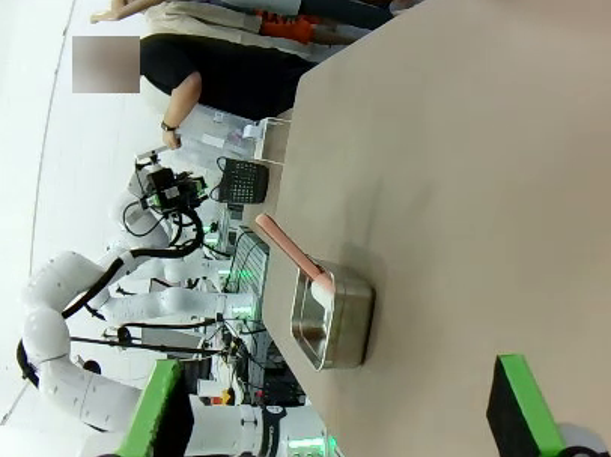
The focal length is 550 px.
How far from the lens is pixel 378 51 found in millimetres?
760

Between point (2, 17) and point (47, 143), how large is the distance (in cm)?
119.2

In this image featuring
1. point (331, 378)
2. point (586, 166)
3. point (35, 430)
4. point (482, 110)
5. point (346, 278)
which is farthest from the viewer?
point (35, 430)

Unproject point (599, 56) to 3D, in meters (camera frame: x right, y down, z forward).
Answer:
(0.202, -0.120, 0.328)

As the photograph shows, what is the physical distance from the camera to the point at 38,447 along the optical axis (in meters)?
3.712

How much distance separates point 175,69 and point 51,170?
113.42 inches

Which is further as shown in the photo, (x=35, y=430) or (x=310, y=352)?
(x=35, y=430)

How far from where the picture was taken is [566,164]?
1.165 feet

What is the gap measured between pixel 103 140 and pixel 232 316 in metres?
2.712

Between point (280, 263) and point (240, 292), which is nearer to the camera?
point (280, 263)

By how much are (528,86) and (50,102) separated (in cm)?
450.9

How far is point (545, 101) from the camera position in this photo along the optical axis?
38.7 centimetres

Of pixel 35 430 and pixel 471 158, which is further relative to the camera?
pixel 35 430

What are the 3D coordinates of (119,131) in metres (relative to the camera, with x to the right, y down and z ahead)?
(-1.557, -0.801, 4.347)

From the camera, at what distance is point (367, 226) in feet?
2.330

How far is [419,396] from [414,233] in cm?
17.2

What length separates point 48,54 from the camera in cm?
409.9

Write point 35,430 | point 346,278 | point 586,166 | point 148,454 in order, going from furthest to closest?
point 35,430, point 346,278, point 586,166, point 148,454

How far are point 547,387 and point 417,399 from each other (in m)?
0.194

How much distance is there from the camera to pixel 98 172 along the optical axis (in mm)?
4350

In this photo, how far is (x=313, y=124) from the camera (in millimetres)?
1063

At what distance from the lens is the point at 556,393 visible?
0.332 metres

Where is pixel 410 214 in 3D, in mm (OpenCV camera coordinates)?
(115, -16, 595)
